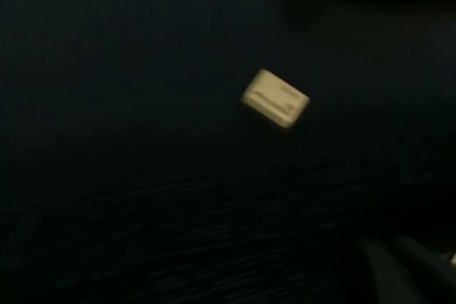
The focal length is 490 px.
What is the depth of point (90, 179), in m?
0.299
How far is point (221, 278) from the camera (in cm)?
29.1
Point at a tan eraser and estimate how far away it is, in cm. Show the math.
Position in the image: (270, 95)
Edge pixels: (251, 83), (299, 115)
Size in the image = sqrt((299 - 251)**2 + (115 - 83)**2) = 58 px
Real size ~ 3.8 cm
Distance = focal length * real size / size in the image = 490 * 3.8 / 58 = 32.1 cm
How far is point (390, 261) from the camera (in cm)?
9.6
